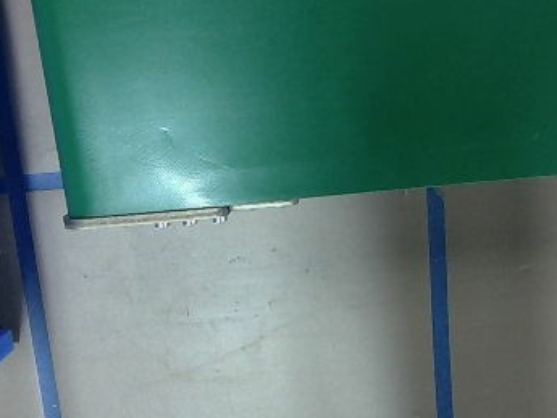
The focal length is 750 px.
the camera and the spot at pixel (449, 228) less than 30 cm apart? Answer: nope
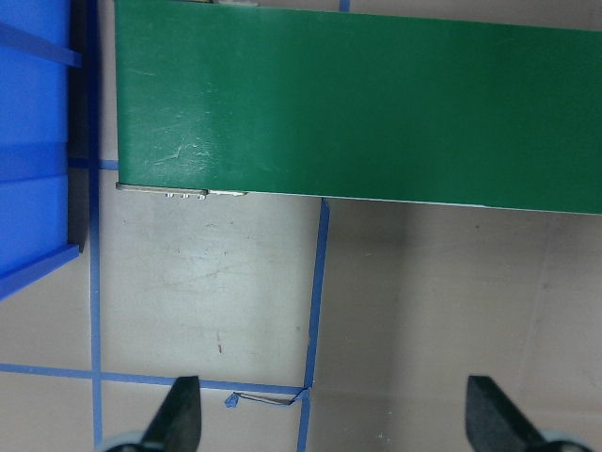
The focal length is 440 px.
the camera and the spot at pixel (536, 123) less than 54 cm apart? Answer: yep
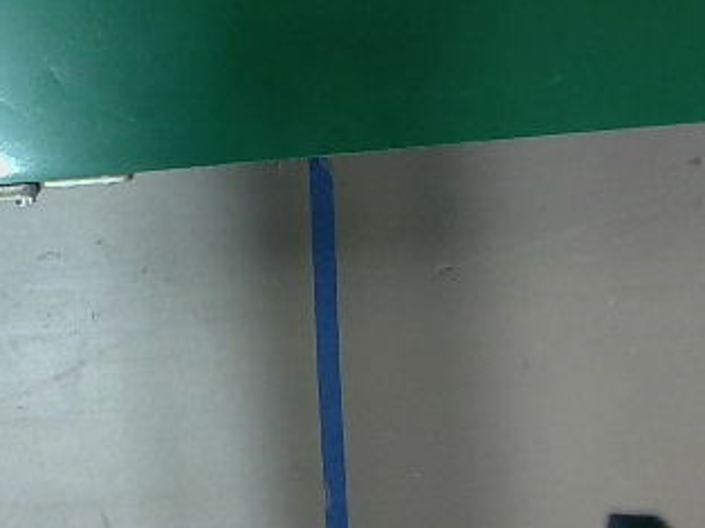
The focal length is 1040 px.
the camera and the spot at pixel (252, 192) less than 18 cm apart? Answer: nope
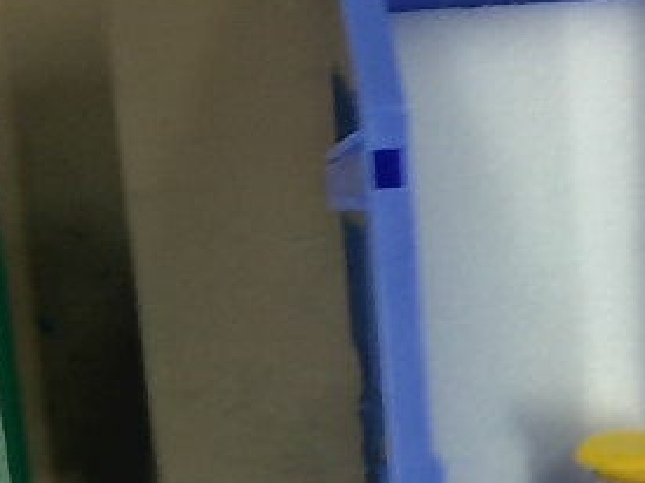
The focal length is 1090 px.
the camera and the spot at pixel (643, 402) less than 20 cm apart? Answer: nope
